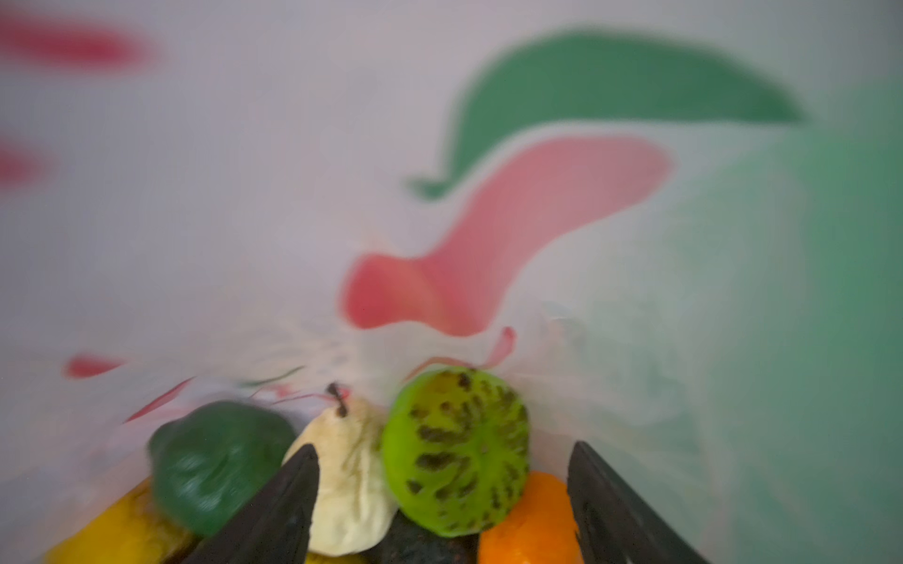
Prompt: If this shot were printed on clear film and looked at from the front, would the bumpy light green fruit @ column 456, row 435 appear on the right or left of the yellow fruit @ column 130, row 535?
Response: right

Prompt: If the yellow fruit @ column 130, row 535 and the cream-white fruit @ column 355, row 508 traded places in a tray, with the cream-white fruit @ column 355, row 508 moving to where the yellow fruit @ column 130, row 535 is, which way in the image would the cream-white fruit @ column 355, row 508 move, left or right?
Response: left

Prompt: Which is nearer to bumping into the top border of the picture: the yellow fruit @ column 130, row 535 or the bumpy light green fruit @ column 456, row 435?
Response: the bumpy light green fruit

